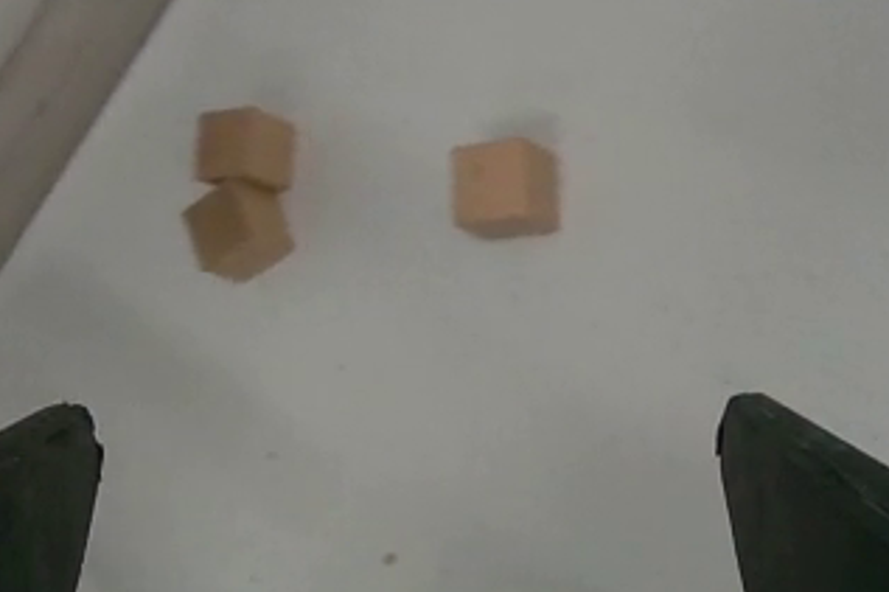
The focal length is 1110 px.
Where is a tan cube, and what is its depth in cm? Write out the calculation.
Pixel: (506, 180)
Edge pixels: (452, 187), (559, 187)
Apparent size = 559 − 452 = 107 px
True size ≈ 4.0 cm
Distance = focal length × true size ÷ apparent size = 1110 × 4.0 ÷ 107 = 41.5 cm
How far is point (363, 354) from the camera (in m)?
0.45
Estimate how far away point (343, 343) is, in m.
0.45
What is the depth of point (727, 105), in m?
0.39
